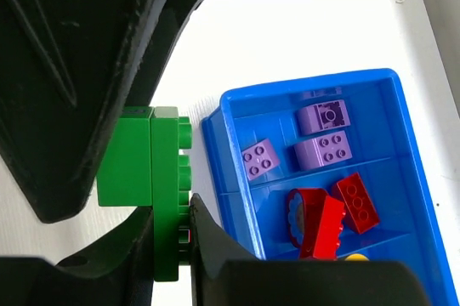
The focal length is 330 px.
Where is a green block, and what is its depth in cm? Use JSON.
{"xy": [124, 173], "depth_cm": 11.3}
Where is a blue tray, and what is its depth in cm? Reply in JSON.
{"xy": [402, 227], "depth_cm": 35.3}
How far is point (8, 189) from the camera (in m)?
0.324
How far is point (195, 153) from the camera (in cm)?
36.9
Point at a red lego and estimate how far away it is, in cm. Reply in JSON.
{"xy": [362, 218], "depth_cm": 37.9}
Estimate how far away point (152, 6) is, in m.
0.074
